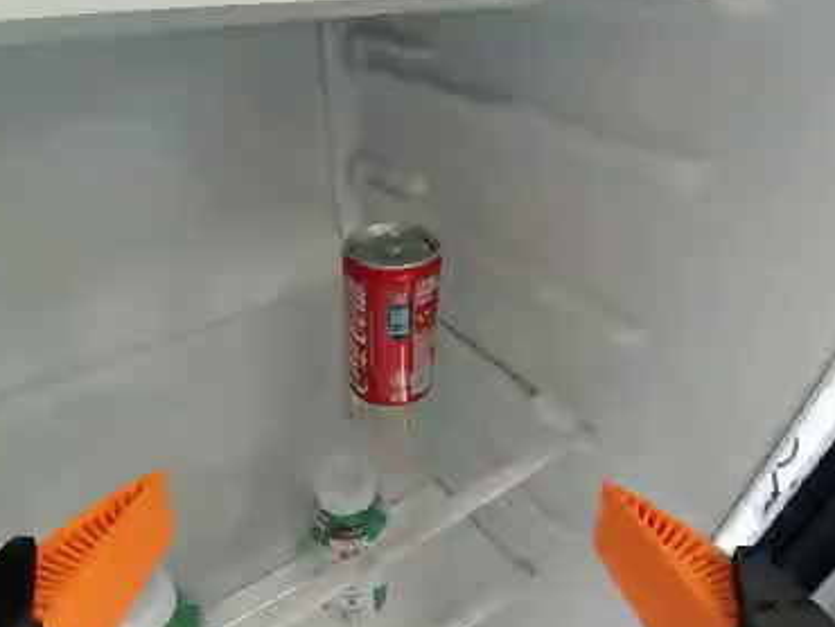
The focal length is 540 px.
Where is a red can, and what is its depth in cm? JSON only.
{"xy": [391, 258], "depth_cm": 29.5}
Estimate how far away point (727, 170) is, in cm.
21.7
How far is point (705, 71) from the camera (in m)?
0.210
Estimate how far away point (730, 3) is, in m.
0.195
